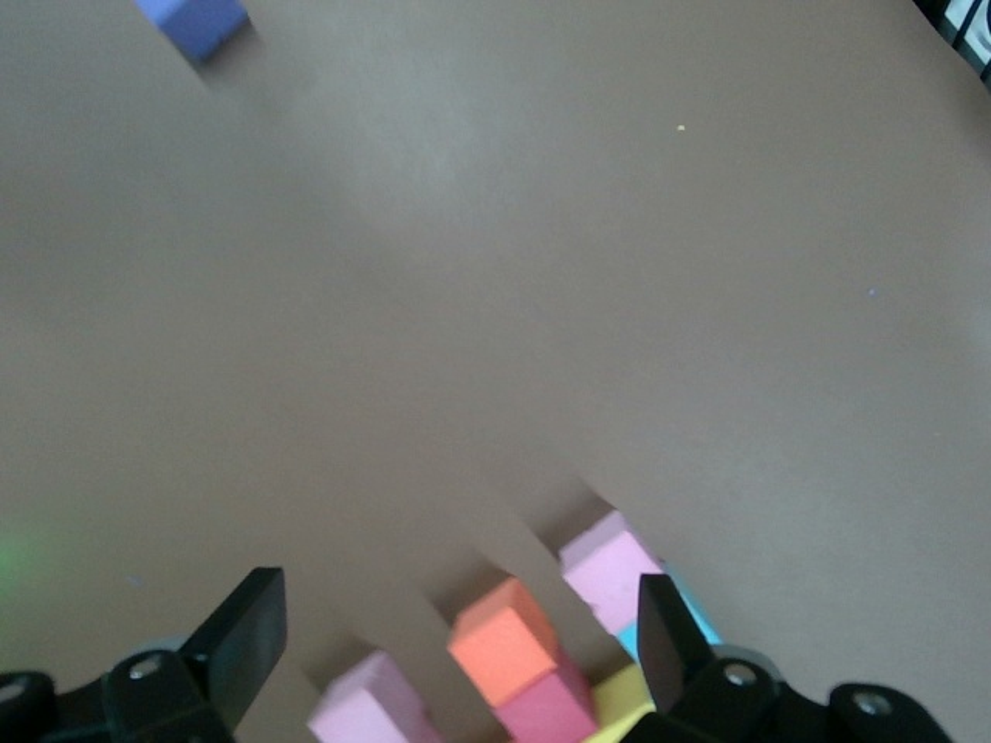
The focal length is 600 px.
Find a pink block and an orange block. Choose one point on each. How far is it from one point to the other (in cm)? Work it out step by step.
Pink block: at (604, 564), depth ≈ 45.5 cm
Orange block: at (504, 641), depth ≈ 46.6 cm
Gap in the image plane ≈ 10.0 cm
Depth gap = 46.6 − 45.5 = 1.1 cm
Total distance = √(gap in the image plane² + depth gap²) = √(10.0² + 1.1²) = 10.1 cm
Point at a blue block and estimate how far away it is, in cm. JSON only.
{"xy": [197, 27], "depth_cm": 48.5}
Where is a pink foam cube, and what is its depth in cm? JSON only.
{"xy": [369, 703], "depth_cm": 47.7}
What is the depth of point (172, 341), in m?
0.529
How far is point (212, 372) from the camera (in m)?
0.528
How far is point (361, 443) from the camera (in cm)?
52.3
